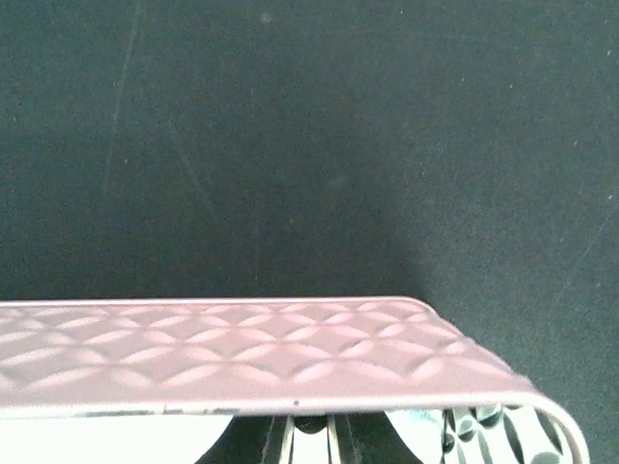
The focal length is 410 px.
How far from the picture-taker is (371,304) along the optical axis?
0.324 ft

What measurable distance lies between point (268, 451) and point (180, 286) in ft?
0.156

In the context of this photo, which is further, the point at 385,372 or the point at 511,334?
the point at 511,334

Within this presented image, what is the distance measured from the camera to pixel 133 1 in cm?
9.2

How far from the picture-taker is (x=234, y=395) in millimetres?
56

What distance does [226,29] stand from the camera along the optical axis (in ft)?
0.309

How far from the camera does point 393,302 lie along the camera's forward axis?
10.2cm

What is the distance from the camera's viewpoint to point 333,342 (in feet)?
0.244

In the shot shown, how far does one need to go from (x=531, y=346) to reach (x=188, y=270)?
0.298 ft

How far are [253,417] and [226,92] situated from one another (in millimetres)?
69

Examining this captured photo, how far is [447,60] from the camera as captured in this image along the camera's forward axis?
10.0 cm

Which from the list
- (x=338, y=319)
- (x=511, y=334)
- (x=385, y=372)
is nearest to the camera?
(x=385, y=372)

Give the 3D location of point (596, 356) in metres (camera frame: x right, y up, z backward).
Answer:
(0.078, -0.034, -0.111)

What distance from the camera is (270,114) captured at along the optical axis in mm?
97

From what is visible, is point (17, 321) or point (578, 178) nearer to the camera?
point (17, 321)

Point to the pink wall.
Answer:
[234,352]

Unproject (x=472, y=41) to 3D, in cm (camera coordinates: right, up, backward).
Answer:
(3.9, 4.6, -10.0)
